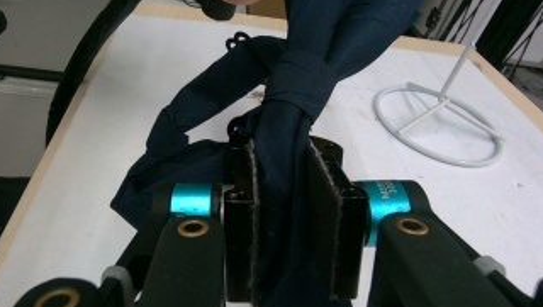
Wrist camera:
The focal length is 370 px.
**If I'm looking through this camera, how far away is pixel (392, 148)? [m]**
Depth: 0.370 m.

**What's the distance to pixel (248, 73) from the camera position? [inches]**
Approximately 5.2 in.

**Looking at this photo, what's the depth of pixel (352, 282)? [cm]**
Roughly 8.2 cm.

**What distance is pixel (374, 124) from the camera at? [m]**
I'd say 0.395 m.

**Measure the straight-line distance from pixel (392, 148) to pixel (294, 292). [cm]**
I get 30.2 cm.

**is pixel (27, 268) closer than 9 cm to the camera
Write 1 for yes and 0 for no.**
0

